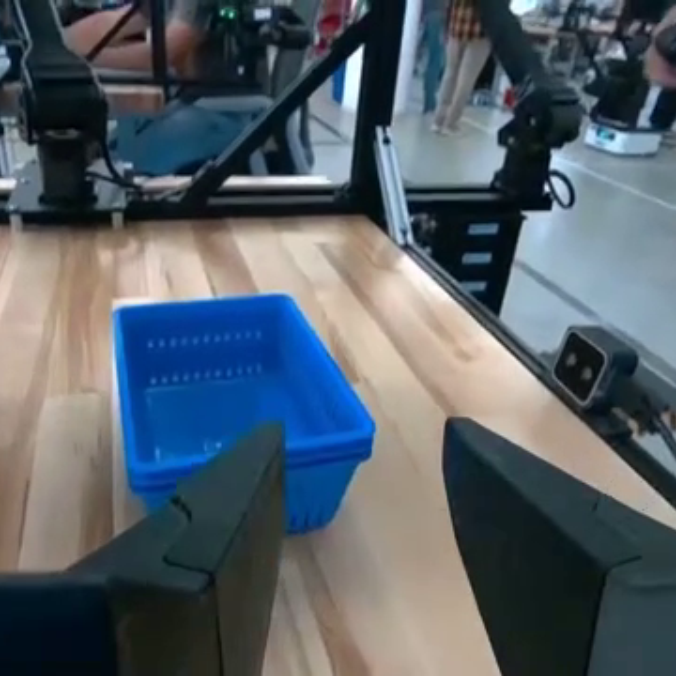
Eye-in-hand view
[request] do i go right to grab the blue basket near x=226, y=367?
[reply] no
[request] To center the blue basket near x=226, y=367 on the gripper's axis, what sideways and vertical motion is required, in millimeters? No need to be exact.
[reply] 72 left and 100 down
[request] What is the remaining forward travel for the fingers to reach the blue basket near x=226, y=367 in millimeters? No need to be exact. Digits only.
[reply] 283
